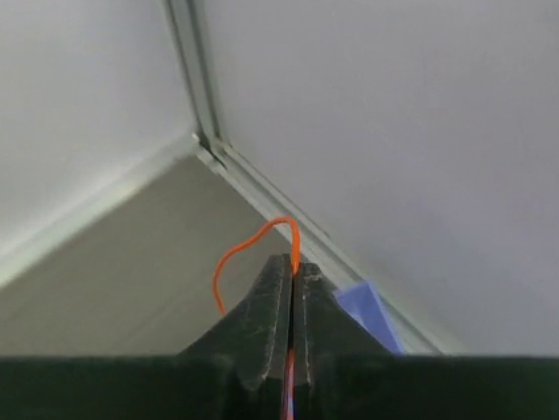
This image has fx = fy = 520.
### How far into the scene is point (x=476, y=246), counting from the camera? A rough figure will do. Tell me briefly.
Close to 402 mm.

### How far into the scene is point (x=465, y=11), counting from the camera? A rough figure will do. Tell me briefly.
Close to 280 mm.

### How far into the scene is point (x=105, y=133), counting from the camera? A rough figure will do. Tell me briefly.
Close to 579 mm.

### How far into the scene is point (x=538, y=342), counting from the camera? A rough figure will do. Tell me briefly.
Close to 413 mm.

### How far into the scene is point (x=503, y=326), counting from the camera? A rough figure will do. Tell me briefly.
Close to 438 mm.

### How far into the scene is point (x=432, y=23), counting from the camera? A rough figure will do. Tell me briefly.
Close to 303 mm.

